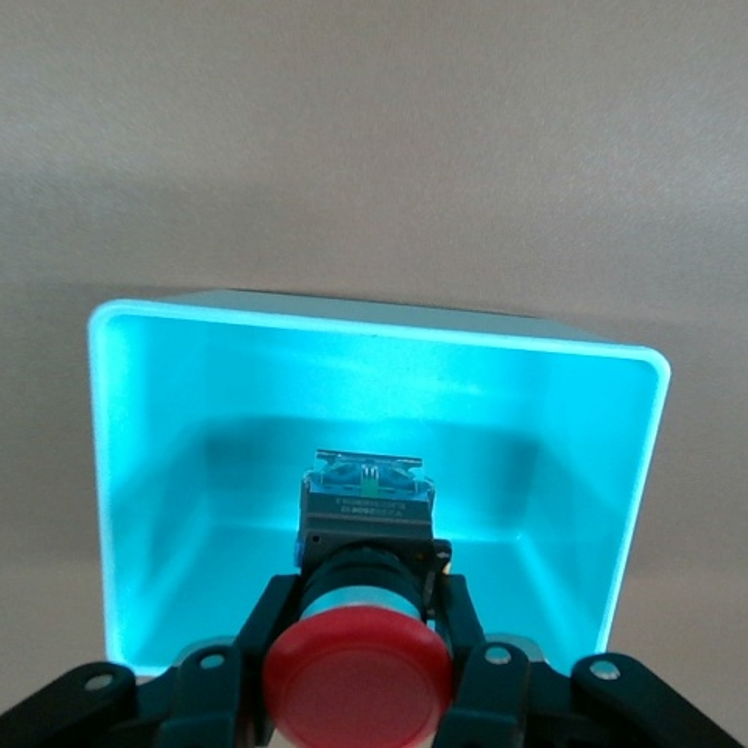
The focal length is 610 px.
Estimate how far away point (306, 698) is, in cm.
11.3
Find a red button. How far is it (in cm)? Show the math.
Position in the image: (359, 677)
Endpoints: (264, 677), (451, 677)
Apparent size = 451 - 264 = 187 px
Real size ≈ 3.6 cm
Depth = focal length · real size / apparent size = 610 · 3.6 / 187 = 11.7 cm
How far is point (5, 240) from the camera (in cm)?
20.4
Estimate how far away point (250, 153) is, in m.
0.200
